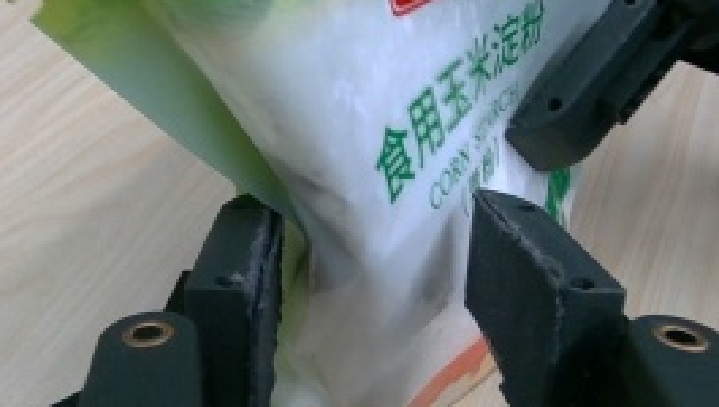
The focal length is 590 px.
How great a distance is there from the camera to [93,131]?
0.236 meters

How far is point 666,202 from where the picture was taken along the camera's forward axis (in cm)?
27.0

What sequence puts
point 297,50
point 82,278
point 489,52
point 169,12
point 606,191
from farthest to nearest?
point 606,191
point 82,278
point 489,52
point 297,50
point 169,12

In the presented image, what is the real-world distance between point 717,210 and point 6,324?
28.9cm

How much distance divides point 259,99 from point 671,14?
9.7 cm

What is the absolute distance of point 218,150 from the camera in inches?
3.15

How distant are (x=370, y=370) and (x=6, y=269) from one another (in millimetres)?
144

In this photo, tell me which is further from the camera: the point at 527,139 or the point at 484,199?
the point at 527,139

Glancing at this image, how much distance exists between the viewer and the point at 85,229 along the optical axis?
205mm

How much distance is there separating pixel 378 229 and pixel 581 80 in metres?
0.064

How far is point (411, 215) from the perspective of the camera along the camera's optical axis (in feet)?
0.310

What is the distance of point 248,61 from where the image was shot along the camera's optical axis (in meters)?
0.083

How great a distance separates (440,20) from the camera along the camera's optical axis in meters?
0.105

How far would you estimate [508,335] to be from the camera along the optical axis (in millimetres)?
89

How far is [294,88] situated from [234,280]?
0.027 m

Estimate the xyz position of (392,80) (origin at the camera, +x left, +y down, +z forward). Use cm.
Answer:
(-0.5, -2.1, 10.1)

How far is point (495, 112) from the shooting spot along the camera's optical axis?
4.96 inches

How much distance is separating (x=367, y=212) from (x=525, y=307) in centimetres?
2.6

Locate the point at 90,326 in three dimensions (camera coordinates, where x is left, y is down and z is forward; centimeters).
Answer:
(8.5, 3.9, 18.2)

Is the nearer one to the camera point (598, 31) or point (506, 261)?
point (506, 261)

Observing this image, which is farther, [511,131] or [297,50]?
[511,131]

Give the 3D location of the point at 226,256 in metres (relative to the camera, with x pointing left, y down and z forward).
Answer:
(0.018, 0.007, 0.079)

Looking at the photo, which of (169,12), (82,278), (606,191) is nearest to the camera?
(169,12)
